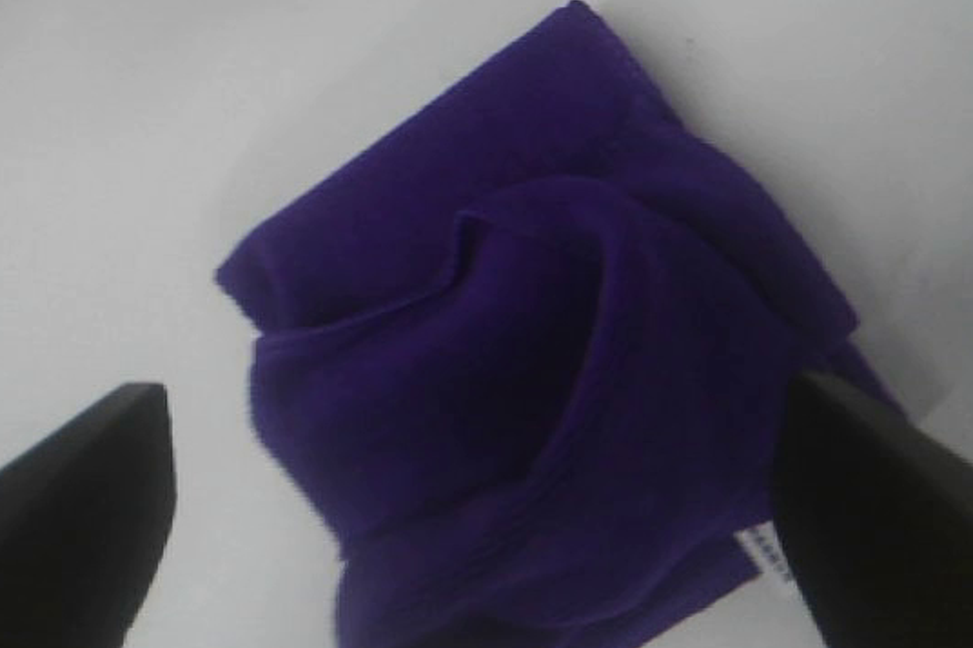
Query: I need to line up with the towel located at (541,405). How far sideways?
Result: 1.7 centimetres right.
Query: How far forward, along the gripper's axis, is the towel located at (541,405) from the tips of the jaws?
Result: 6.9 centimetres.
